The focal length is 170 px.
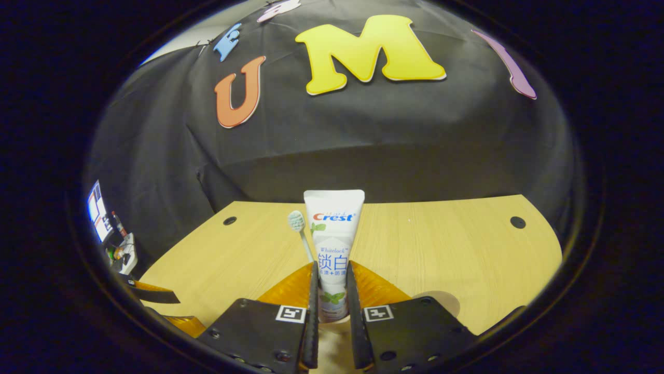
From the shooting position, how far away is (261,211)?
0.510 meters

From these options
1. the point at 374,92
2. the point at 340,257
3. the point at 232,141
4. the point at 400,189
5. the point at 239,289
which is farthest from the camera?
the point at 232,141

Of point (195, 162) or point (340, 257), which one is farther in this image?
point (195, 162)

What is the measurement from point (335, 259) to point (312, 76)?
46.8cm

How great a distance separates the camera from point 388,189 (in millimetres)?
420

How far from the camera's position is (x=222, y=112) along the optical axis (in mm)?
495

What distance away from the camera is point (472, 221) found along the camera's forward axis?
27.2 centimetres

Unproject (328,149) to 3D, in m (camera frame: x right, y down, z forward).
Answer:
(-0.015, -0.126, 0.420)

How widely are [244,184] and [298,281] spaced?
61.3 centimetres

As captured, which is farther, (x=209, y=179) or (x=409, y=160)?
(x=209, y=179)

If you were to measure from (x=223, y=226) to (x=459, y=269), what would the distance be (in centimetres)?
63.4

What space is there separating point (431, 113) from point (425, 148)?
9.7 centimetres

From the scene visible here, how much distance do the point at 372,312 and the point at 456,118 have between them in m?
0.424

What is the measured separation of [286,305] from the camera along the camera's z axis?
0.070 meters

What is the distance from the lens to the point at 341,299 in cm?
10.1

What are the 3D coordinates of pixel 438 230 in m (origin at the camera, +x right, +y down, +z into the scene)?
(0.219, 0.092, 0.287)

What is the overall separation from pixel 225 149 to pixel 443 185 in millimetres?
785

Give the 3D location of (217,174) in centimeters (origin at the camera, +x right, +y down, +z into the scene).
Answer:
(-56.1, -9.7, 65.0)

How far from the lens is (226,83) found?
16.98 inches

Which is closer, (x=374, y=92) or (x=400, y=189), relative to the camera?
(x=374, y=92)

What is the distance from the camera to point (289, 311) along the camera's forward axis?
0.198 feet

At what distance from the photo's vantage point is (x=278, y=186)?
0.543m

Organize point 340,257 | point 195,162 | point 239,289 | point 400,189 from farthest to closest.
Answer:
point 195,162
point 400,189
point 239,289
point 340,257
